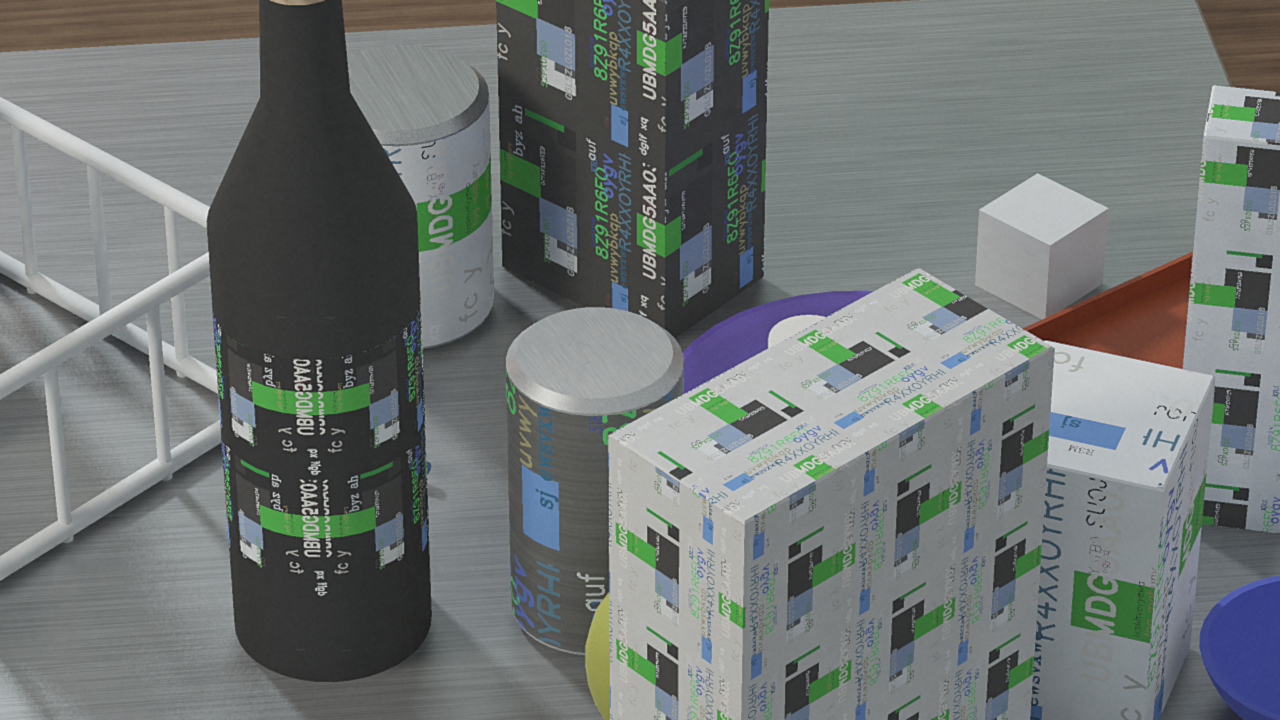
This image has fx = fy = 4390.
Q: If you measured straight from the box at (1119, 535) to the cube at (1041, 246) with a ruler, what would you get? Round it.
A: 1 ft.
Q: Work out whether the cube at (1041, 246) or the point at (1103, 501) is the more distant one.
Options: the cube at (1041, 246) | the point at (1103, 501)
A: the cube at (1041, 246)
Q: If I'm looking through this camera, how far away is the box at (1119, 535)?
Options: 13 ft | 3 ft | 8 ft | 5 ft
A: 5 ft
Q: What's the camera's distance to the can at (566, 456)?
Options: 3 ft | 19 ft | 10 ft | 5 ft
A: 5 ft
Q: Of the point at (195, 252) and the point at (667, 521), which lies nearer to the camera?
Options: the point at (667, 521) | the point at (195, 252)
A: the point at (667, 521)
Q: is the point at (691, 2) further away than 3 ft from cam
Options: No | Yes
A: Yes
